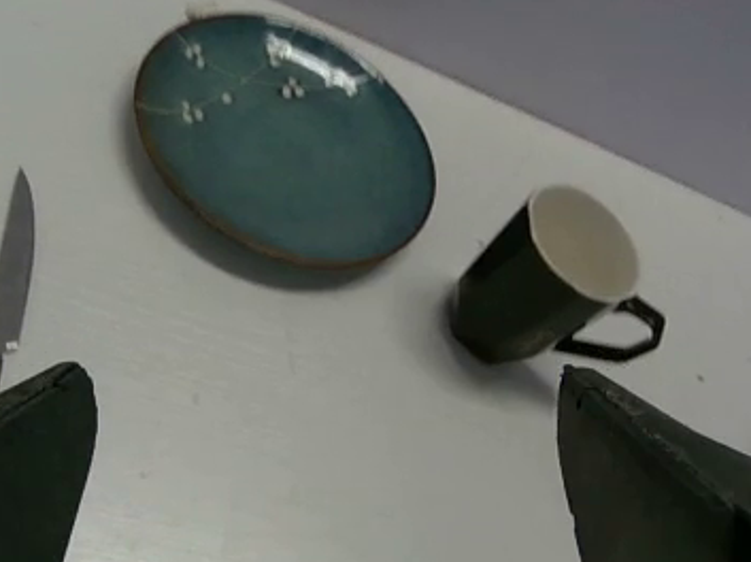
- Which appears later when sweeping across the photo from left to right, the knife at pixel column 7, row 305 or the dark mug at pixel column 560, row 271?
= the dark mug
- If you flipped this picture across its vertical axis, on which side of the dark mug at pixel column 560, row 271 would the knife at pixel column 7, row 305 be: right or left?
= right
